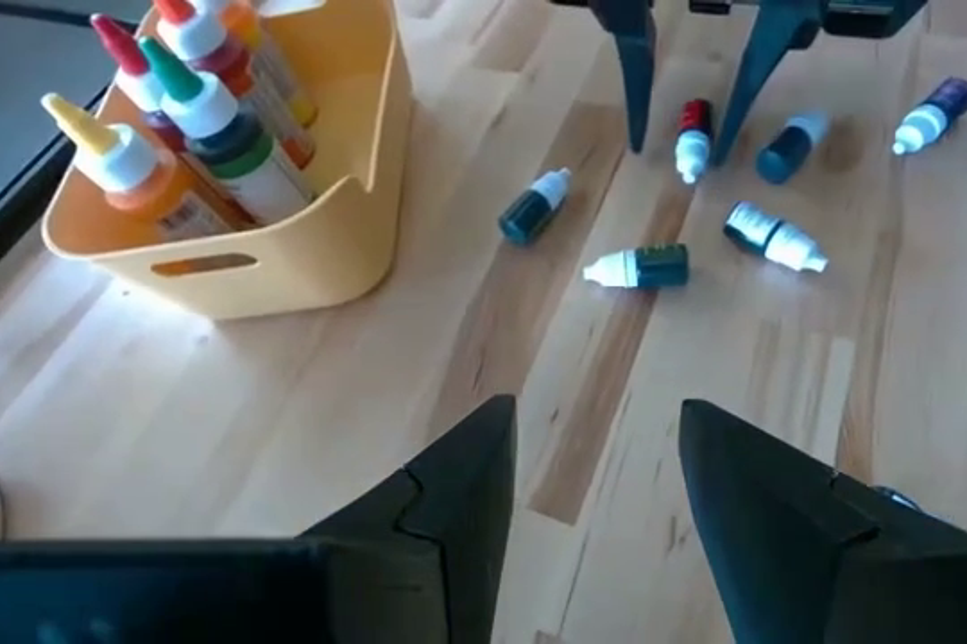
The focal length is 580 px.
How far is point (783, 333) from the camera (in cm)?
26.2
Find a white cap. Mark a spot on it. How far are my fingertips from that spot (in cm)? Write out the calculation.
Where the fingertips would meet: pixel (609, 430), depth ≈ 11.0 cm
White cap: pixel (203, 115), depth ≈ 25.5 cm
Forward = object depth - fingertip depth = 25.5 - 11.0 = 14.5 cm
Right of the fingertips ≈ -16.6 cm
Down from the fingertips ≈ -11.4 cm
Distance = √(forward² + right² + down²) = √(14.5² + (-16.6)² + (-11.4)²) = 24.8 cm
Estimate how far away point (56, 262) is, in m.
0.358
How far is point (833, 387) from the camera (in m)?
0.248
